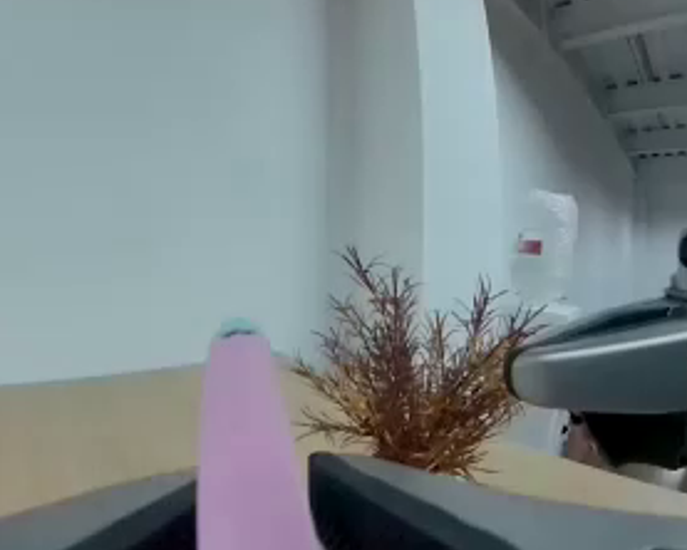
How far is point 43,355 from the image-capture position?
637 mm

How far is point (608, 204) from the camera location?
12.573 feet

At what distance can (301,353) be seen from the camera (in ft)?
3.66

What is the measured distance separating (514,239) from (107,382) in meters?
1.68

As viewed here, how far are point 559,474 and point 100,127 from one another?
107.0 cm

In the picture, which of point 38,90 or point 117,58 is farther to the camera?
point 117,58

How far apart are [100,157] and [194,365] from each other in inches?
21.71

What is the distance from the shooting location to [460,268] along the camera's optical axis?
1312mm

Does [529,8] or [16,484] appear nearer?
[16,484]

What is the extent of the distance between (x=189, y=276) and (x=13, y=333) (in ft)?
1.41

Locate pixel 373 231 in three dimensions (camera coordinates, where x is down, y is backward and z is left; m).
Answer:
(-0.146, -1.268, -0.102)

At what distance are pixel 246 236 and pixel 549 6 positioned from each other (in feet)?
10.51

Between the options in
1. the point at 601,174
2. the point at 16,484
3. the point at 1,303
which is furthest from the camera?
the point at 601,174

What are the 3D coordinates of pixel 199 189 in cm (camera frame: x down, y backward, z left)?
(-21.8, -87.6, 35.5)

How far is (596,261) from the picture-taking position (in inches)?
139.38

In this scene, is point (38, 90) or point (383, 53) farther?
point (383, 53)

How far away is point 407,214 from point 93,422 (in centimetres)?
102.7

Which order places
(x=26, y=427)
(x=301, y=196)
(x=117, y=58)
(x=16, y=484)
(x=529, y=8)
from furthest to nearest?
1. (x=529, y=8)
2. (x=301, y=196)
3. (x=117, y=58)
4. (x=26, y=427)
5. (x=16, y=484)

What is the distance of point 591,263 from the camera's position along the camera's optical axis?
11.286 feet

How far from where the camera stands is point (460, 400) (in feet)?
1.06

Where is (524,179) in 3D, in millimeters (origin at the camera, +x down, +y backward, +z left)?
(-626, -2407, -1213)

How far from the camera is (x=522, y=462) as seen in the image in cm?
50.7

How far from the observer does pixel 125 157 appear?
2.435ft
